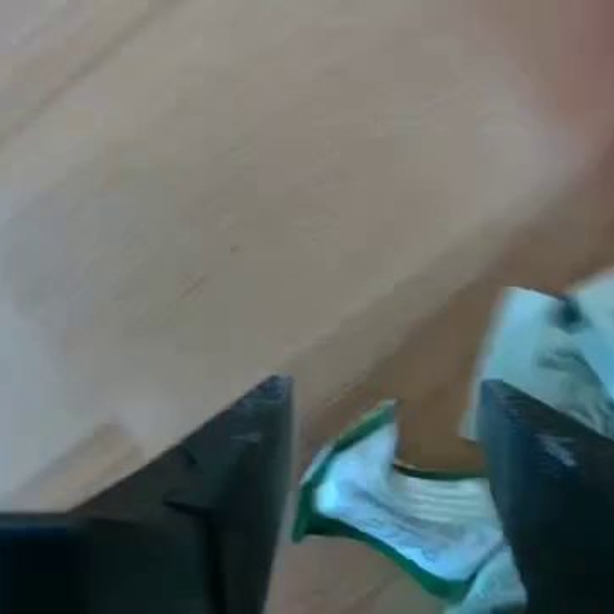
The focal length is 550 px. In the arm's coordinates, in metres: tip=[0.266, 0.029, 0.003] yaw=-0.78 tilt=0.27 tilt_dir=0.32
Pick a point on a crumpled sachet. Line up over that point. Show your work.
Crumpled sachet: pixel (381, 510)
Going straight down, the gripper lands at: (385, 395)
Gap right in the picture ≈ -0.002 m
Gap up in the picture ≈ -0.022 m
Picture right, in the arm's axes = (cos(yaw), sin(yaw)) = (cos(-0.78), sin(-0.78)) = (0.711, -0.703)
Picture up, in the arm's axes = (-sin(yaw), cos(yaw)) = (0.703, 0.711)
Move = gap right * picture right + gap up * picture up = -0.002 * (0.711, -0.703) + (-0.022) * (0.703, 0.711) = (-0.017, -0.014) m
New position = tip + move = (0.266, 0.029) + (-0.017, -0.014) = (0.249, 0.015) m
Length of the move = sqrt((-0.017)^2 + (-0.014)^2) = 0.022 m
Lined up already (within 0.02 m)? 0.022 >= 0.02, so no
